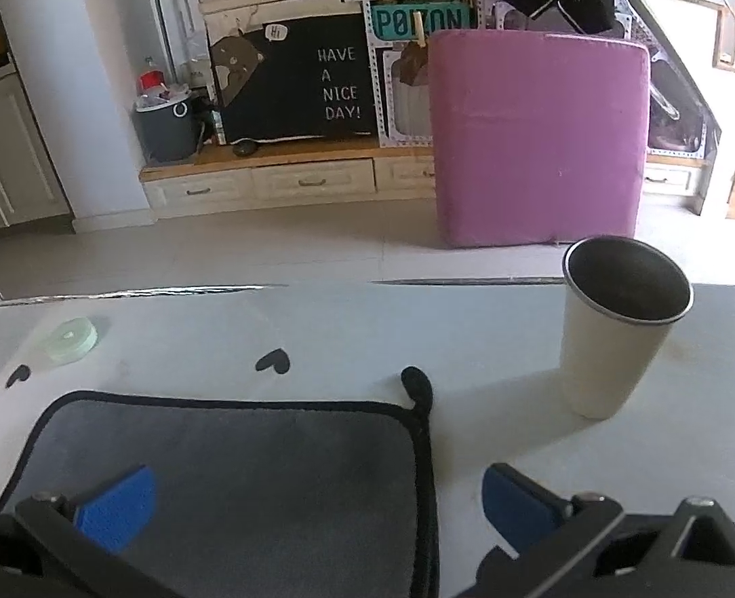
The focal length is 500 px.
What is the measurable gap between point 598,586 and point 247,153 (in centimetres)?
202.8

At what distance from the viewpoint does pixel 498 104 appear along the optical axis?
145.1 centimetres

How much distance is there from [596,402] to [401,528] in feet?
0.504

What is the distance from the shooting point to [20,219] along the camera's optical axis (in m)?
2.089

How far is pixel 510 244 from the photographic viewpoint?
5.641 feet

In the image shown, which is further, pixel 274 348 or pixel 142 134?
pixel 142 134

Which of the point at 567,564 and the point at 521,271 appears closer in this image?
the point at 567,564

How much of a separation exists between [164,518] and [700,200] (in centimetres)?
231.4

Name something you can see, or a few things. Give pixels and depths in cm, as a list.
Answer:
- beige cup (617, 326): 25.2 cm

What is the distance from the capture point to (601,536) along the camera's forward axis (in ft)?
0.230

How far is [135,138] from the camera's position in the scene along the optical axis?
1892 mm

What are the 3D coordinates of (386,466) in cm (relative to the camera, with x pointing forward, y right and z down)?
(28.8, 1.2, 9.9)

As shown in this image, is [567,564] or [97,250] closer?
[567,564]

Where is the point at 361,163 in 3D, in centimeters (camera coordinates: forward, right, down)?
(186.7, -1.9, -51.4)

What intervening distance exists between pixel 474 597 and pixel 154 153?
2199 millimetres

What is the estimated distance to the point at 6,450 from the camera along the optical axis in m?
0.322

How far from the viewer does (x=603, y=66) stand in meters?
1.360

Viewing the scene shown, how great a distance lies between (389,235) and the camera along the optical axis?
1.805 m
